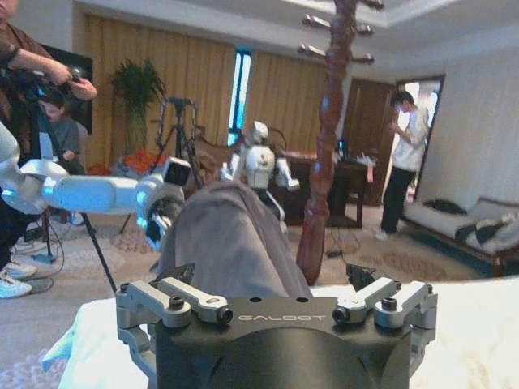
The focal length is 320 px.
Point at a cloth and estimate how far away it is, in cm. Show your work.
Location: (401, 178)
Edges: (383, 230), (404, 170)
Apparent size = sqrt((404 - 383)**2 + (230 - 170)**2) = 64 px
Physical size ~ 77.8 cm
Distance from the camera = focal length * physical size / apparent size = 320 * 77.8 / 64 = 389.0 cm
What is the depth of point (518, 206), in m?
3.220
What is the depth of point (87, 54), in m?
4.349
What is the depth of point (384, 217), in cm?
384.5
